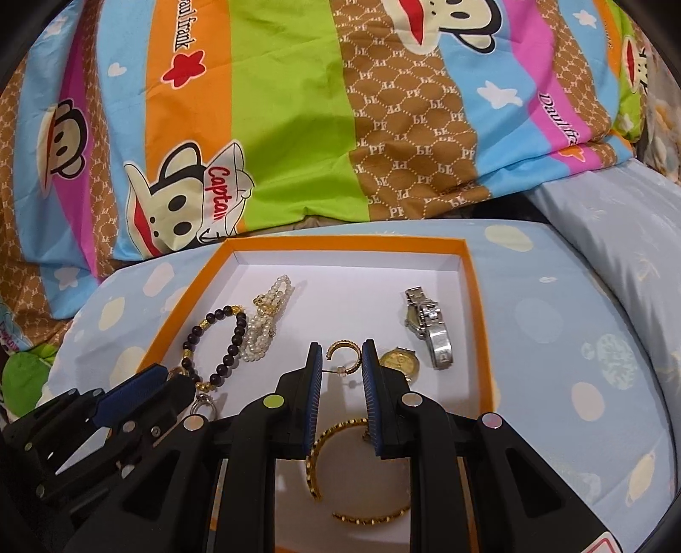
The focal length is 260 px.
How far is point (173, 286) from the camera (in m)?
0.24
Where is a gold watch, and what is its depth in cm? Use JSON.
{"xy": [400, 360], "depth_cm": 14.2}
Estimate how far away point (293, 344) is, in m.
0.17
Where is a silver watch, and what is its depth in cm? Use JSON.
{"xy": [427, 325], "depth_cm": 15.0}
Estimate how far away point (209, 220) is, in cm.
30.9
